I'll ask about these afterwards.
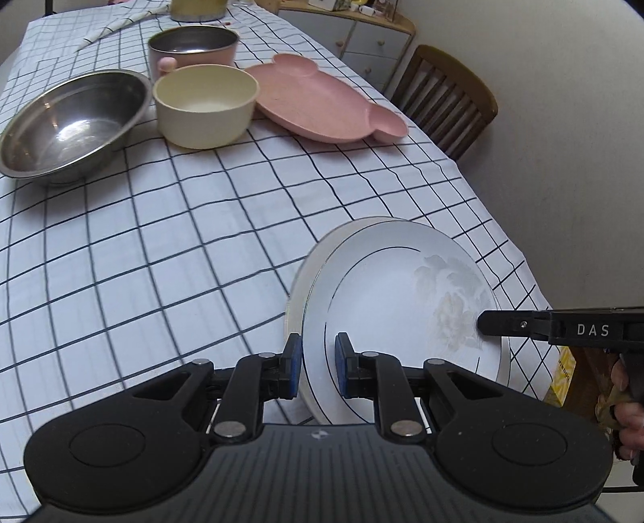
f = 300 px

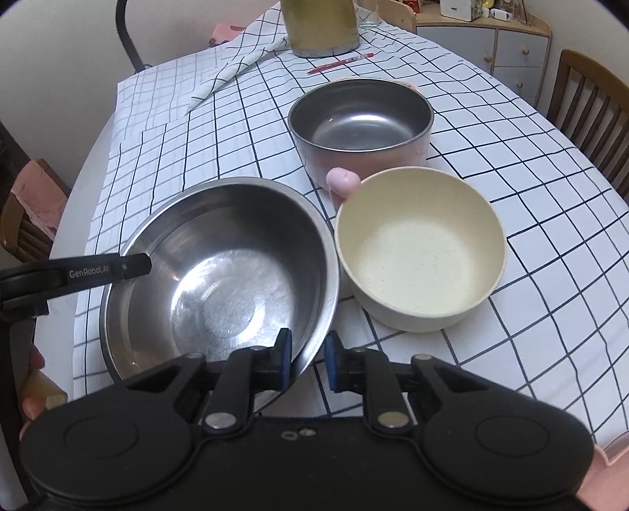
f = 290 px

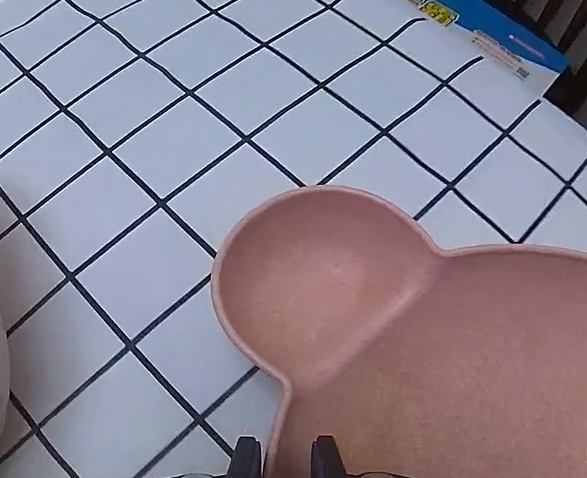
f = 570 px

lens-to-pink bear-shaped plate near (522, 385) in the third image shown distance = 187 mm
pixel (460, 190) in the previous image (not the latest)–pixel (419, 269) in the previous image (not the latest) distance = 67 mm
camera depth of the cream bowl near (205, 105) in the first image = 298 mm
